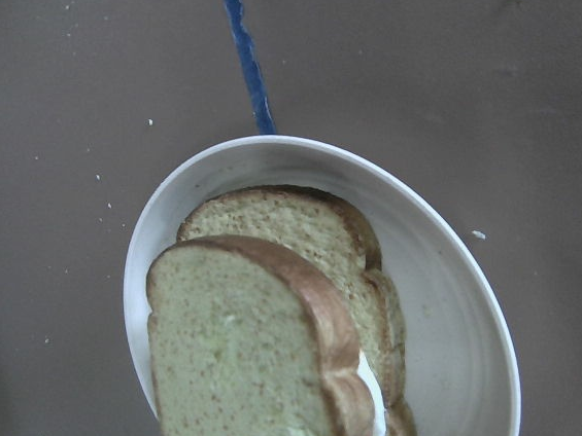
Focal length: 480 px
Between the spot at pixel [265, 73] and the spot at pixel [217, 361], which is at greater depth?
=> the spot at pixel [265, 73]
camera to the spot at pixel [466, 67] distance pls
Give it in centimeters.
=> around 18.4 cm
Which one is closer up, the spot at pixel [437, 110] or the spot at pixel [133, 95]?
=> the spot at pixel [437, 110]
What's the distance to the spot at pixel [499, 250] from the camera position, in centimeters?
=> around 19.0 cm
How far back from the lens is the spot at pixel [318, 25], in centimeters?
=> around 21.0 cm
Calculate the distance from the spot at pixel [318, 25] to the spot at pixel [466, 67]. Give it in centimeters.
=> around 6.7 cm
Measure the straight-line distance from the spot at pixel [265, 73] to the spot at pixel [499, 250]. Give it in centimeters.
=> around 13.2 cm
